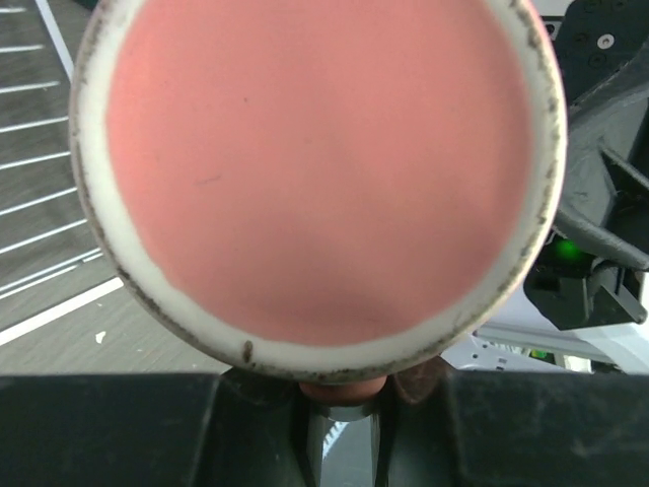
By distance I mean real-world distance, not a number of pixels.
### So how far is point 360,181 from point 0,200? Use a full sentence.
The vector from point 360,181 to point 0,200 has a length of 35.3 cm.

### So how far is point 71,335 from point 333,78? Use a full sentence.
The vector from point 71,335 to point 333,78 has a length of 37.3 cm.

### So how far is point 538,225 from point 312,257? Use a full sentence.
The vector from point 538,225 to point 312,257 has a length of 4.0 cm.

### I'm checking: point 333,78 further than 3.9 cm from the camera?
yes

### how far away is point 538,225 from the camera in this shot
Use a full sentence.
Looking through the camera, point 538,225 is about 7.4 cm away.

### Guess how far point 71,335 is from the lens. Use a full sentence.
Point 71,335 appears at a camera distance of 36.8 cm.

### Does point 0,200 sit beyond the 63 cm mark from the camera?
no

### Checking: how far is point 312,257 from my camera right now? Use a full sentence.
Point 312,257 appears at a camera distance of 7.8 cm.

